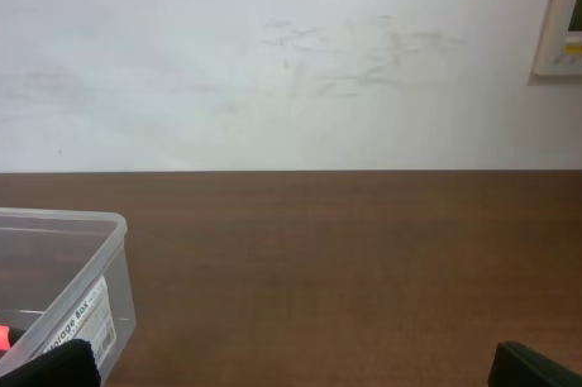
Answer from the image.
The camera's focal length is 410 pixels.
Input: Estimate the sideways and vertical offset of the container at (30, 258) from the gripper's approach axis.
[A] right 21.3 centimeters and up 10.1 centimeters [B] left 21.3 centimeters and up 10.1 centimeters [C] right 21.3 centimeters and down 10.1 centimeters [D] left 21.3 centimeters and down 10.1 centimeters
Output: [D]
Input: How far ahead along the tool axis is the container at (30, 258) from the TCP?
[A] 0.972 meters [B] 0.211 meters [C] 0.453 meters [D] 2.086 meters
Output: [B]
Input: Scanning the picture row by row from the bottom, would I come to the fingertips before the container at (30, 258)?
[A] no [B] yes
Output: [B]
